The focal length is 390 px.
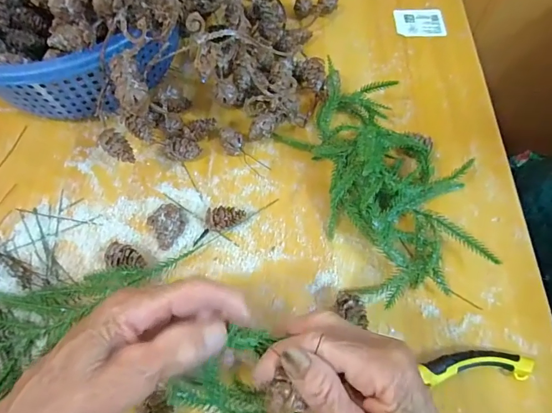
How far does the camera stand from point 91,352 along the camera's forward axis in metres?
0.197

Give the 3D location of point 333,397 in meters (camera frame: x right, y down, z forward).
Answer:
(0.029, 0.096, 0.200)

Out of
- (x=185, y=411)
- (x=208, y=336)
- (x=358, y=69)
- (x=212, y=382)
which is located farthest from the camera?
(x=358, y=69)

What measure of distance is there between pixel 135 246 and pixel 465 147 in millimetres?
338

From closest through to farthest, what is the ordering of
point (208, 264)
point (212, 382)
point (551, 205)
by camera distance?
point (212, 382)
point (208, 264)
point (551, 205)

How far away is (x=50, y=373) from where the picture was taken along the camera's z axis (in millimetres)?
189

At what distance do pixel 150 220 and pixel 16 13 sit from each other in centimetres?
27.4

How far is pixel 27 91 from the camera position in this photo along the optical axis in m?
0.355

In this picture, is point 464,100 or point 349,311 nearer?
point 349,311

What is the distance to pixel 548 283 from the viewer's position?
1.706ft

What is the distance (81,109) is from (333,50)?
29.0 centimetres

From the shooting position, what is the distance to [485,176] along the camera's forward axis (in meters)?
0.385

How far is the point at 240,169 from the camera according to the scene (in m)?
0.392

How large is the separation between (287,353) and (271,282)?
12.8cm

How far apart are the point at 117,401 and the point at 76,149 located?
29.9 cm

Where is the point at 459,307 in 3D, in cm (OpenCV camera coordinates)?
(15.3, 8.4, 33.0)

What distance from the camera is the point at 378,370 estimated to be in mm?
201

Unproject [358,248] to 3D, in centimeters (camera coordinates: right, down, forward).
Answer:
(7.4, 3.8, 35.4)

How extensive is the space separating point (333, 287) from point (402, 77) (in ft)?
0.861

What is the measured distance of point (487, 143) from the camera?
15.72 inches

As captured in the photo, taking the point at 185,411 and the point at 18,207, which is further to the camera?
the point at 18,207

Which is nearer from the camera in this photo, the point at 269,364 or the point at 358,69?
the point at 269,364

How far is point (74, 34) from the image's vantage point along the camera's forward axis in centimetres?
30.5
